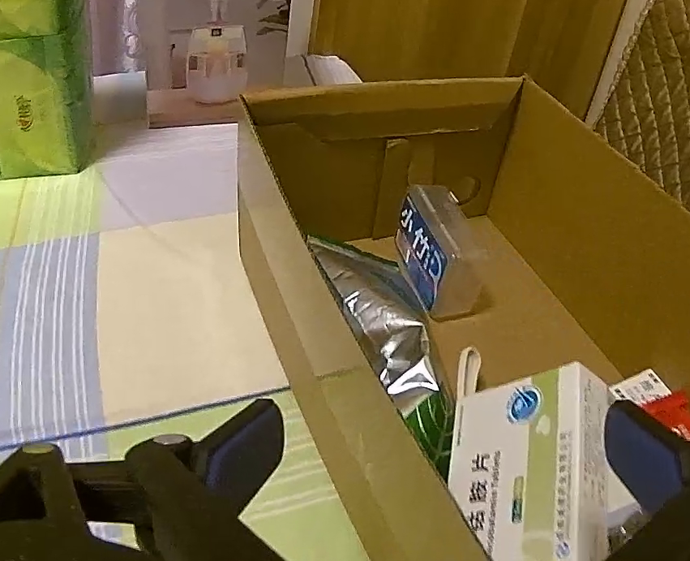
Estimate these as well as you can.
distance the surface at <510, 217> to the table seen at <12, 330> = 36.3 cm
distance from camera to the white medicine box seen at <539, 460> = 23.0 cm
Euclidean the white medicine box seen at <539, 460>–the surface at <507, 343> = 15.4 cm
